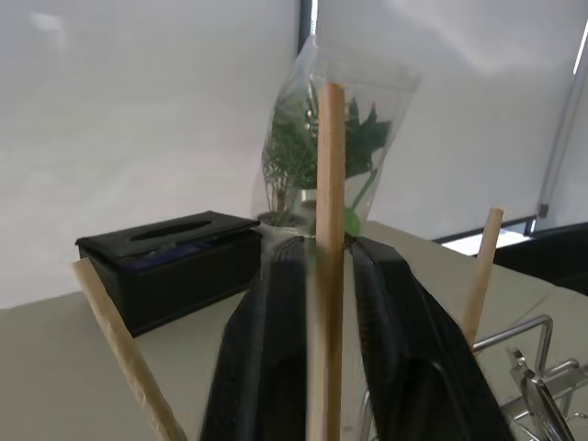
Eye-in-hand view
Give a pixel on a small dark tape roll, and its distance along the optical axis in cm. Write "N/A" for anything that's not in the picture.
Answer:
N/A
How far would I have to move to get from the surface at (288, 28) to the surface at (267, 147) in a straight line? In cm, please.
Answer:
34.9cm
What is the depth value of the wooden chopstick at (329, 231)? In cm, please. Write "N/A" for anything that's not in the picture.
Answer:
10.4cm
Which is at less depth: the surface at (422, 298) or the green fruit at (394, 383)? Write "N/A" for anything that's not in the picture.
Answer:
N/A
